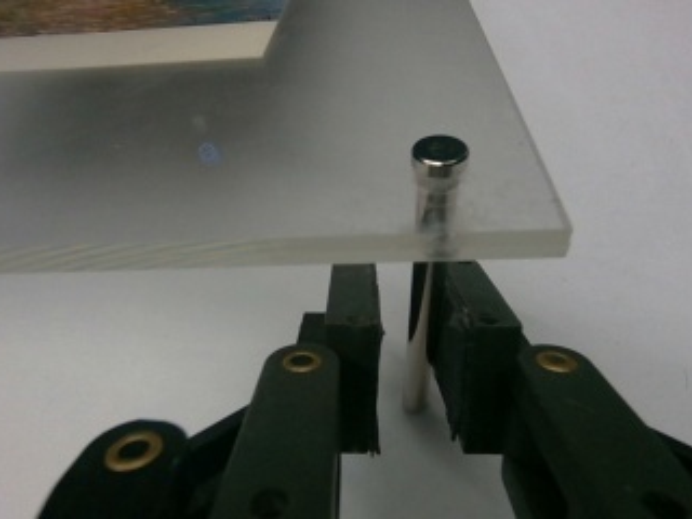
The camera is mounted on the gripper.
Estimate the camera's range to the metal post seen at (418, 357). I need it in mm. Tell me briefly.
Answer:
I'd say 89 mm.
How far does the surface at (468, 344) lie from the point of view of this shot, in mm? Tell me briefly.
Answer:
Depth: 70 mm.
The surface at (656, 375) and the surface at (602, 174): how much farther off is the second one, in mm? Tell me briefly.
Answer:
Depth difference is 38 mm.
